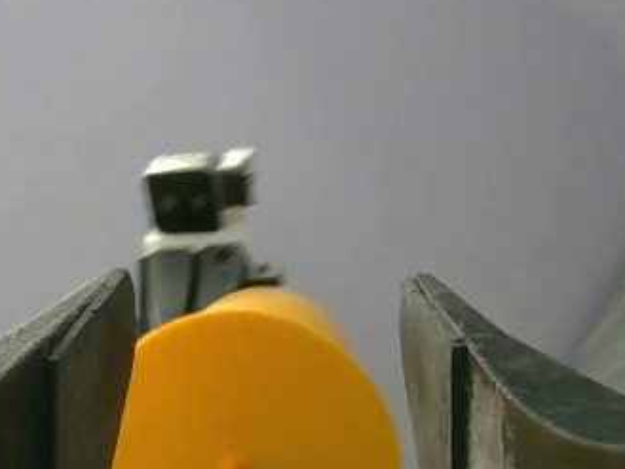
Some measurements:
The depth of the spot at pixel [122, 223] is 860 mm.
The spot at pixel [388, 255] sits 926 mm from the camera.
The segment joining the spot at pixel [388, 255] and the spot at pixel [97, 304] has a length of 817 mm.
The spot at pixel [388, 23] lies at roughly 926 mm from the camera.
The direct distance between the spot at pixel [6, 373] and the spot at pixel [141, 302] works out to 310 mm.
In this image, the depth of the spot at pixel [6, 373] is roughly 88 mm.
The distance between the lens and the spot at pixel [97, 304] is 118 mm.
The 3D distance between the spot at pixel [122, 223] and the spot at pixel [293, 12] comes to 327 mm.
